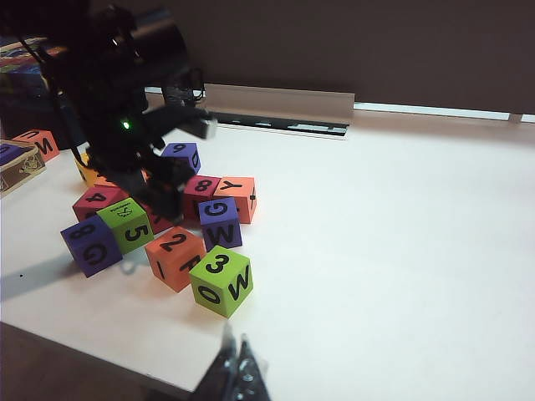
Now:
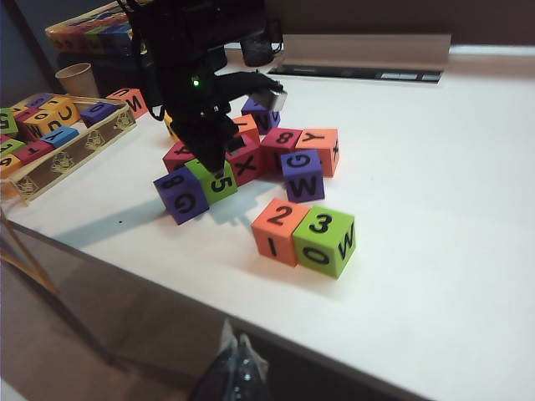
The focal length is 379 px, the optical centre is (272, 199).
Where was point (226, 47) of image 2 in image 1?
[146, 90]
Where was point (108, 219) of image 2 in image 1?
[7, 273]
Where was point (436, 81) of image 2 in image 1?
[343, 134]
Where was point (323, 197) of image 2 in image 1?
[240, 245]
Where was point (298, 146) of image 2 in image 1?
[216, 194]
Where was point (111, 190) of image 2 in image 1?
[12, 240]
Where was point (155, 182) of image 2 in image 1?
[62, 232]
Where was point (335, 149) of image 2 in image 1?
[252, 197]
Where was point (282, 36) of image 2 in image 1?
[204, 84]
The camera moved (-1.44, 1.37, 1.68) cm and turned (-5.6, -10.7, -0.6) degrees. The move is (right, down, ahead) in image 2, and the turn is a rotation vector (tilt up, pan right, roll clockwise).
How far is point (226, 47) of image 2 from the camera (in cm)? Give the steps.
Same point in image 1: (146, 90)
Lens distortion: small
Without the rotation = (146, 90) rotated by (5.6, 10.7, 0.6) degrees = (219, 53)
Disparity in x = 219 − 226 = -7 px, too small to triangulate
Estimated depth ≈ 105.3 cm
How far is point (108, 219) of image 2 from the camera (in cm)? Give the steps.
Same point in image 1: (7, 273)
Lens distortion: small
Without the rotation = (7, 273) rotated by (5.6, 10.7, 0.6) degrees = (103, 227)
Disparity in y = 227 − 219 = 8 px, too small to triangulate
Estimated depth ≈ 56.2 cm
